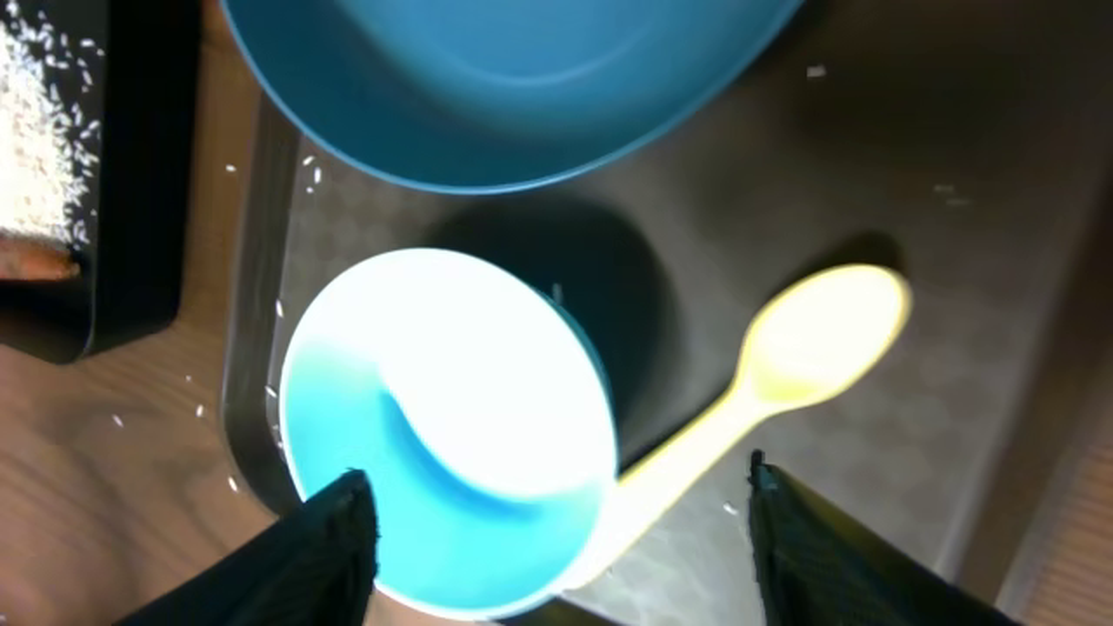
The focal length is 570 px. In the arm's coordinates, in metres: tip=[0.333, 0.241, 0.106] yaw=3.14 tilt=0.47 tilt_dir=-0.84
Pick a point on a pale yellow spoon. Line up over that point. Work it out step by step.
Pale yellow spoon: pixel (800, 355)
Where the gripper would land: (655, 384)
Offset right in the picture ≈ 0.046 m
Offset up in the picture ≈ 0.015 m
Picture right, in the arm's axes = (cos(yaw), sin(yaw)) = (cos(3.14), sin(3.14)) = (-1.000, 0.002)
Picture up, in the arm's axes = (-sin(yaw), cos(yaw)) = (-0.002, -1.000)
Move = offset right * picture right + offset up * picture up = 0.046 * (-1.000, 0.002) + 0.015 * (-0.002, -1.000) = (-0.046, -0.015) m
Target = tip + move = (0.333, 0.241) + (-0.046, -0.015) = (0.287, 0.226) m
Distance to move = sqrt((-0.046)^2 + (-0.015)^2) = 0.048 m
Lined up before moving (within 0.02 m)? 0.048 >= 0.02, so no
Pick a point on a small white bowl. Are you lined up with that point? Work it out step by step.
Small white bowl: pixel (444, 437)
Where the gripper would land: (655, 384)
Offset right in the picture ≈ -0.081 m
Offset up in the picture ≈ -0.025 m
Picture right, in the arm's axes = (cos(yaw), sin(yaw)) = (cos(3.14), sin(3.14)) = (-1.000, 0.002)
Picture up, in the arm's axes = (-sin(yaw), cos(yaw)) = (-0.002, -1.000)
Move = offset right * picture right + offset up * picture up = -0.081 * (-1.000, 0.002) + (-0.025) * (-0.002, -1.000) = (0.081, 0.025) m
Target = tip + move = (0.333, 0.241) + (0.081, 0.025) = (0.414, 0.266) m
Distance to move = sqrt(0.081^2 + 0.025^2) = 0.085 m
Lined up (within 0.02 m)? 0.085 >= 0.02, so no
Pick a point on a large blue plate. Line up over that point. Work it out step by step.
Large blue plate: pixel (506, 72)
Where the gripper would land: (655, 384)
Offset right in the picture ≈ -0.054 m
Offset up in the picture ≈ 0.112 m
Picture right, in the arm's axes = (cos(yaw), sin(yaw)) = (cos(3.14), sin(3.14)) = (-1.000, 0.002)
Picture up, in the arm's axes = (-sin(yaw), cos(yaw)) = (-0.002, -1.000)
Move = offset right * picture right + offset up * picture up = -0.054 * (-1.000, 0.002) + 0.112 * (-0.002, -1.000) = (0.054, -0.112) m
Target = tip + move = (0.333, 0.241) + (0.054, -0.112) = (0.387, 0.129) m
Distance to move = sqrt(0.054^2 + (-0.112)^2) = 0.124 m
Lined up before moving (within 0.02 m)? 0.124 >= 0.02, so no
